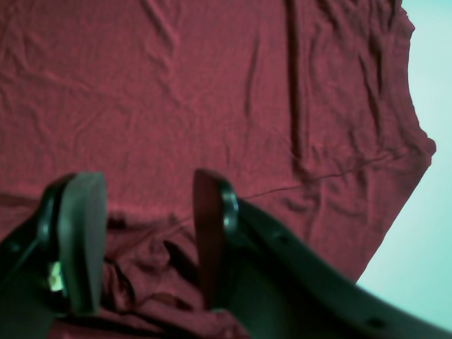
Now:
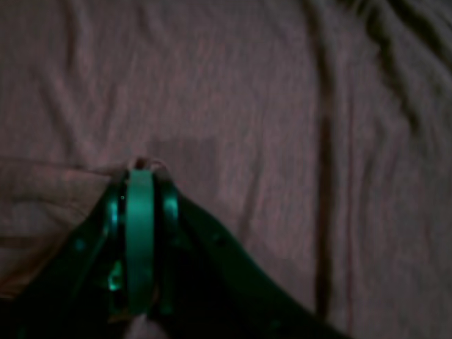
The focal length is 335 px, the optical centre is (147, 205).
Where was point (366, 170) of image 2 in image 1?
[311, 44]
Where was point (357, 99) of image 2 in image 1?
[305, 13]
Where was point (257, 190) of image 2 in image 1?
[255, 51]
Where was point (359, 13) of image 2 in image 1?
out of view
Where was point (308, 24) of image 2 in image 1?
out of view
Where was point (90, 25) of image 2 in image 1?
out of view
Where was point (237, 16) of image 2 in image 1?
out of view
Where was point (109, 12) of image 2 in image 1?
out of view
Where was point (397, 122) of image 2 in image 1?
[326, 24]
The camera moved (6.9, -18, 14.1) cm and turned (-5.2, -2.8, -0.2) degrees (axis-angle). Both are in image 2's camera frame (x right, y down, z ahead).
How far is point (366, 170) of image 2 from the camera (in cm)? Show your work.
Same point in image 1: (311, 44)
Lens distortion: small
Without the rotation = (311, 44) rotated by (5.2, 2.8, 0.2) degrees = (342, 0)
Disparity in y = 0 - 170 = -170 px
Pixels from centre = 0 - 205 = -205 px
Depth = (focal length * move down - pixels from centre * move ahead) / disparity = (335 * (-18) - (-205) * 14.1) / (-170) = (-6030 - (-2890.5)) / (-170) = -3139.5 / (-170) = 18.5 cm
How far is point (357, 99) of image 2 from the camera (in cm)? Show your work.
Same point in image 1: (305, 13)
Lens distortion: small
Without the rotation = (305, 13) rotated by (5.2, 2.8, 0.2) degrees = (337, -35)
Disparity in y = -35 - 99 = -134 px
Pixels from centre = -35 - 205 = -240 px
Depth = (focal length * move down - pixels from centre * move ahead) / disparity = (335 * (-18) - (-240) * 14.1) / (-134) = (-6030 - (-3384)) / (-134) = -2646 / (-134) = 19.7 cm
